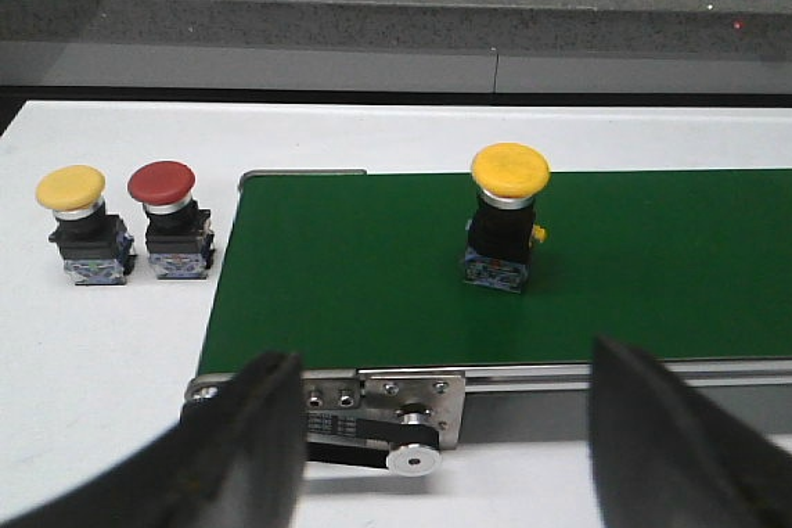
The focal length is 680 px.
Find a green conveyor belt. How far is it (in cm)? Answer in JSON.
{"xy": [712, 264], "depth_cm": 38.6}
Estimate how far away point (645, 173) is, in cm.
44.4
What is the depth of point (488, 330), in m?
0.346
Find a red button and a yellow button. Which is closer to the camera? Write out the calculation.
Red button: at (161, 182), depth: about 41.6 cm
Yellow button: at (508, 168), depth: about 32.2 cm
Depths: 32.2 < 41.6
Answer: yellow button
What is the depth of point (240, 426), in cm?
8.7
